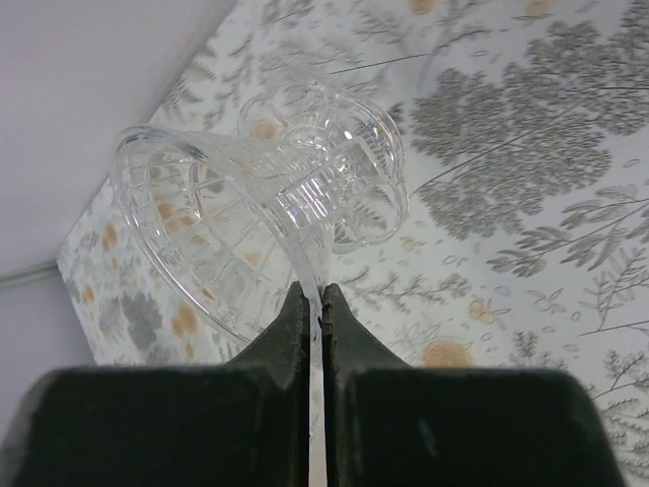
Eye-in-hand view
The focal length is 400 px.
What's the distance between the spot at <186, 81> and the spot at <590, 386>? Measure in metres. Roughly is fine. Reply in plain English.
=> About 0.43 metres apart.
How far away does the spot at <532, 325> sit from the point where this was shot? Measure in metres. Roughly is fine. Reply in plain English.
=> I'd estimate 0.25 metres.
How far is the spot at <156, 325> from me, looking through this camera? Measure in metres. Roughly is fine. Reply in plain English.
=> About 0.61 metres from the camera.
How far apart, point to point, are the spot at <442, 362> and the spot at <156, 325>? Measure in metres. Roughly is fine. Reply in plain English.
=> roughly 0.47 metres
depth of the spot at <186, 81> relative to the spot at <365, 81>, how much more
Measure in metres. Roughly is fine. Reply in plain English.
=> 0.13 metres behind.
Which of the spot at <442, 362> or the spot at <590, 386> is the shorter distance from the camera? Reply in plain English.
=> The spot at <590, 386> is in front.
